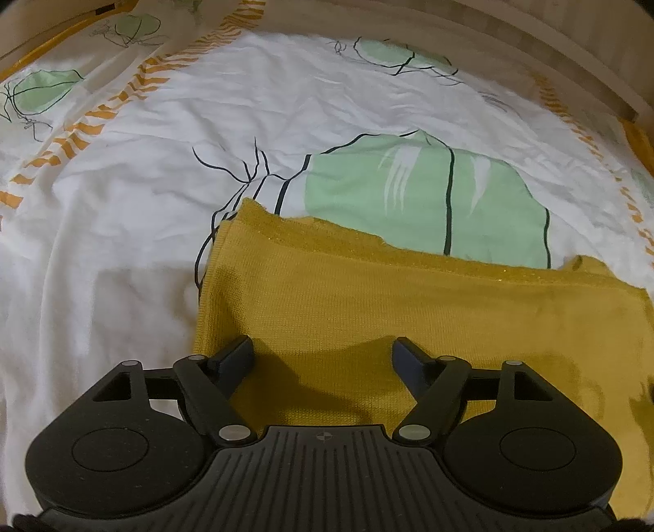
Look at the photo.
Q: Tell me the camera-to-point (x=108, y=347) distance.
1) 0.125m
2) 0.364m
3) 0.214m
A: 1) 0.125m
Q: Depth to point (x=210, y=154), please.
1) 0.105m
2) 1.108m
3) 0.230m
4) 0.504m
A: 3) 0.230m
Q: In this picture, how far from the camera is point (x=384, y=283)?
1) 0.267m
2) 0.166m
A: 2) 0.166m
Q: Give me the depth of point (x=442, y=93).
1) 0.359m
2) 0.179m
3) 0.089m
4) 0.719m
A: 1) 0.359m
